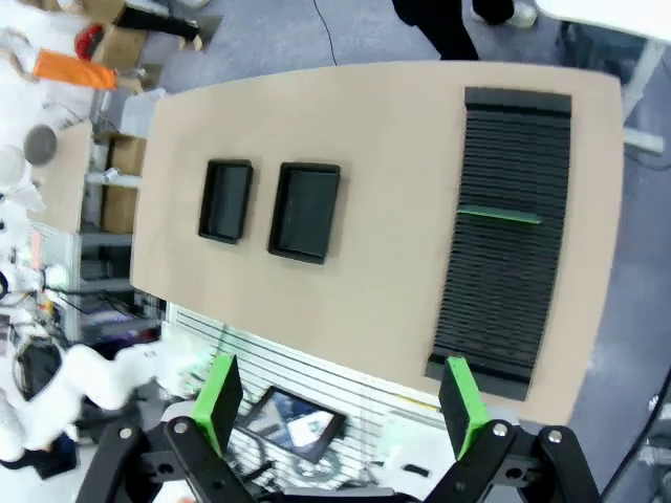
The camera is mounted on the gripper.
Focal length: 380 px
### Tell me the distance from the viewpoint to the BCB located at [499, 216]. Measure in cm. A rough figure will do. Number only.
54

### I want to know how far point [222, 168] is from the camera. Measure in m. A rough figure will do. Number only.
0.86

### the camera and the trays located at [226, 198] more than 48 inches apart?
no

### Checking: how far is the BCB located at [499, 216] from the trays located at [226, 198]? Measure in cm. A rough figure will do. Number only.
60

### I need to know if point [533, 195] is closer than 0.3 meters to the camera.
no

